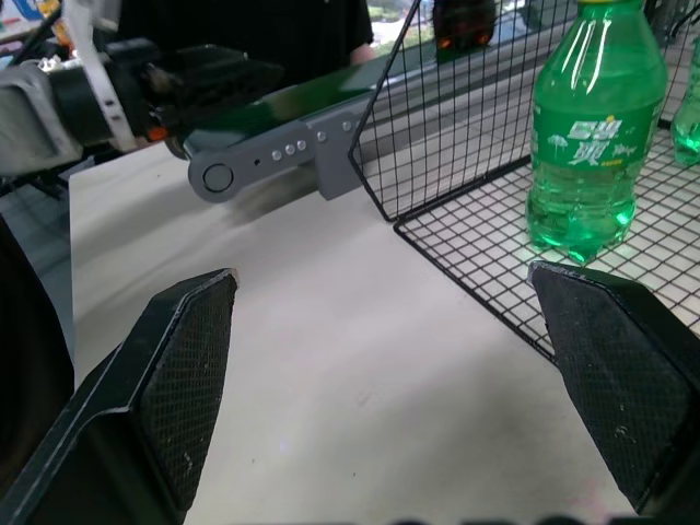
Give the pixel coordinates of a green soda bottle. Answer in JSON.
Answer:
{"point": [591, 132]}
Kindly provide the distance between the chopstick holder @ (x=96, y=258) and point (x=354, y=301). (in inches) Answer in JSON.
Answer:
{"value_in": null}
